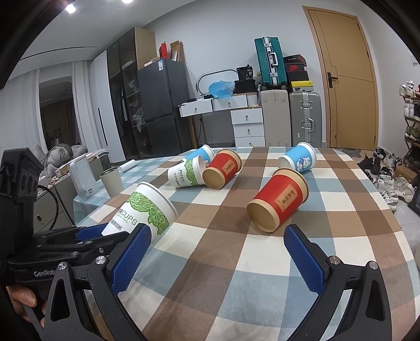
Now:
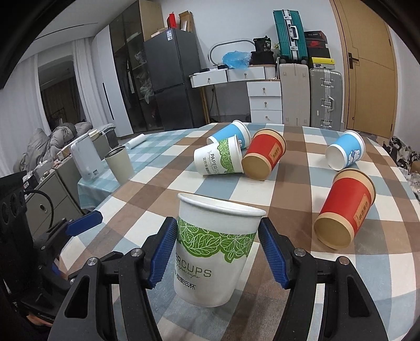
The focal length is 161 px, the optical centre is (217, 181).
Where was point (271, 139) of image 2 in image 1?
[226, 156]
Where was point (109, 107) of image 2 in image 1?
[103, 133]
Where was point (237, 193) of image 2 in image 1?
[197, 198]
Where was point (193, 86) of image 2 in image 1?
[181, 115]
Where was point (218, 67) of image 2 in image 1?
[205, 97]
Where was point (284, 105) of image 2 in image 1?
[266, 131]
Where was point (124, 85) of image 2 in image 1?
[118, 112]
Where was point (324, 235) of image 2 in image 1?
[258, 221]
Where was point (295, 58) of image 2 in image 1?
[275, 84]
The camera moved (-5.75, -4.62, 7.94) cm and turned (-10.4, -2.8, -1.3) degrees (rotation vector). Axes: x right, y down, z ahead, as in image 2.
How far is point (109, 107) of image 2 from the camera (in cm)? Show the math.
Match in image 1: (103, 133)
Lens distortion: too large to triangulate
Estimated depth ≈ 234.0 cm
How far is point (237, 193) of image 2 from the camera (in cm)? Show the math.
Match in image 1: (197, 198)
Lens distortion: small
With the camera's turn undone = (197, 198) rotated by (10.4, 2.8, 1.3) degrees = (205, 168)
Disparity in x = 205 − 237 = -32 px
Pixels from centre = 205 − 217 = -12 px
Depth = (focal length × move right − pixels from centre × move ahead) ÷ disparity = (161 × (-5.75) − (-12) × 7.94) ÷ (-32) = (-925.75 − (-95.28)) ÷ (-32) = -830.47 ÷ (-32) = 26.0 cm
